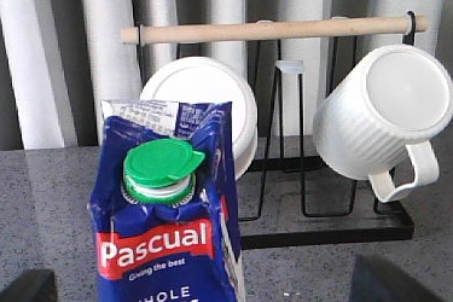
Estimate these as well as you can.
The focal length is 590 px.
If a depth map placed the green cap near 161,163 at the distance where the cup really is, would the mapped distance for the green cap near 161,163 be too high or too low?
Too high
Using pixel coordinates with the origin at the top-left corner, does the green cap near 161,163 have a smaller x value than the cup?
Yes
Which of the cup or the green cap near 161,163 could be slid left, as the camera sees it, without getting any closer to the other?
The green cap
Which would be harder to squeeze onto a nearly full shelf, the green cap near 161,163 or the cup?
The cup
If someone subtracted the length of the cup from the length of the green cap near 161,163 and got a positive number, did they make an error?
Yes
